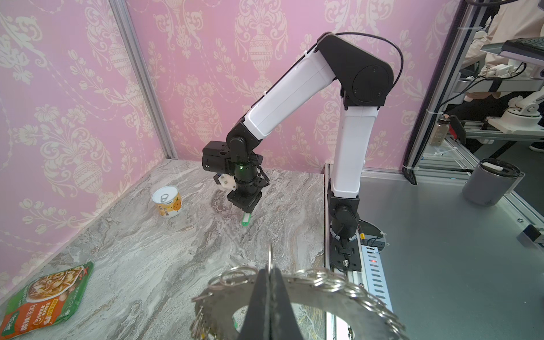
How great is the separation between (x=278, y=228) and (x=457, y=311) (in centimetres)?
40.2

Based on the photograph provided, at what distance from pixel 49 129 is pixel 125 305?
1.549 ft

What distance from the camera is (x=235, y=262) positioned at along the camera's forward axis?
1.596ft

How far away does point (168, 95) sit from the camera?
78.6cm

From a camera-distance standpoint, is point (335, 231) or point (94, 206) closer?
point (335, 231)

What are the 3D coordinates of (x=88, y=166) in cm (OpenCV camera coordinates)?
(-58.0, -1.0, 60.5)

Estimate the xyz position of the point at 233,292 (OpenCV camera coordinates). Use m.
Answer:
(-0.021, 0.064, 0.109)

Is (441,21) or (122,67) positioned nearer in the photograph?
(441,21)

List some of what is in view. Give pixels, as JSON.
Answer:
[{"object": "keyring", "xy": [319, 299]}]

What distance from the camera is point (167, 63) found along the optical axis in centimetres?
71.7

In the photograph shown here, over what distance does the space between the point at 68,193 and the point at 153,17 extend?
0.587 metres

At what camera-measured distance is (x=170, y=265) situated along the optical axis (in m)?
0.486

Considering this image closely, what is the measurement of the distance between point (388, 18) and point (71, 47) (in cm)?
87.9

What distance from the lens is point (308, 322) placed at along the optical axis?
0.384 m

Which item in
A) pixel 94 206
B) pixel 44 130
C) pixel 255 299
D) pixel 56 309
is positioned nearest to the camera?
pixel 255 299

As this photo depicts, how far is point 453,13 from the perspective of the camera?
48.5 cm

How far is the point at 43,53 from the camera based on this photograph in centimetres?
48.0

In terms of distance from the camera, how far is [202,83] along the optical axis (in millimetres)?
731
